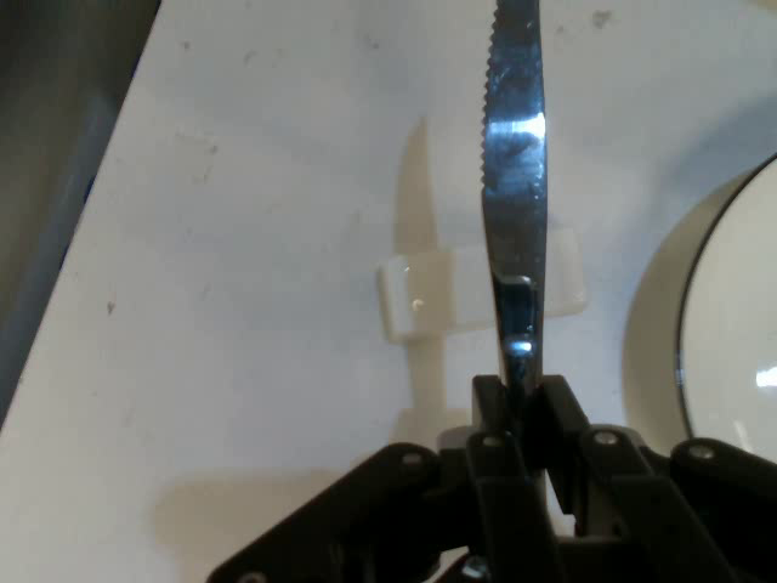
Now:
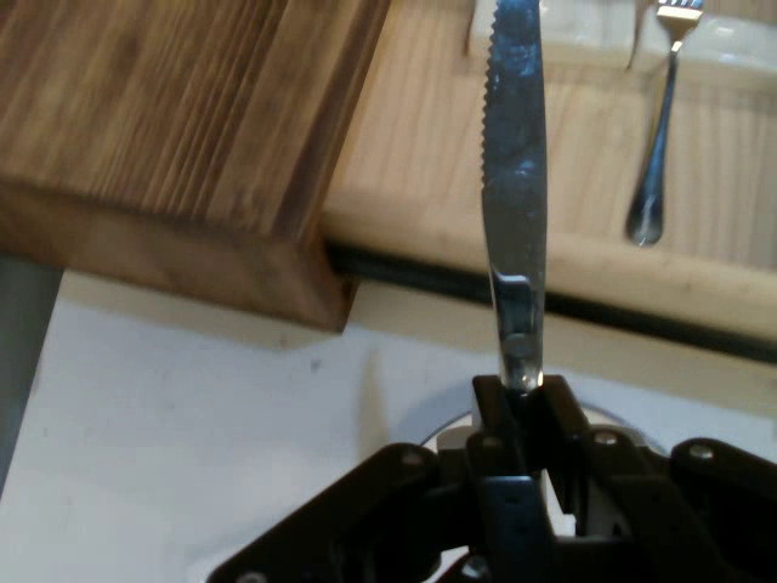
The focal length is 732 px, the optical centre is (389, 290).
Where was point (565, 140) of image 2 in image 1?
out of view
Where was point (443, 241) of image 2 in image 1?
out of view
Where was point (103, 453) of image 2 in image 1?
[270, 96]
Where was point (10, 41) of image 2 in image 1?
out of view
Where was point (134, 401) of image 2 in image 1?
[319, 32]
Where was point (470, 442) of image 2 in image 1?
on the gripper
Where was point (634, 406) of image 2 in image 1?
out of view
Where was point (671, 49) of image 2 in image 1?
out of view
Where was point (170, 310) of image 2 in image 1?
out of view
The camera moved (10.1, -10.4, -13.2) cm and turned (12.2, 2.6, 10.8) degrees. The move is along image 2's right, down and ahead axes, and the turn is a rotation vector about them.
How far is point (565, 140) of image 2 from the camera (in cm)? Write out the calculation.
In image 1: out of view, so can't triangulate
Estimated depth ≈ 47.3 cm
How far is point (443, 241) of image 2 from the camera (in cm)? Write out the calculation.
In image 1: out of view, so can't triangulate
Estimated depth ≈ 36.6 cm
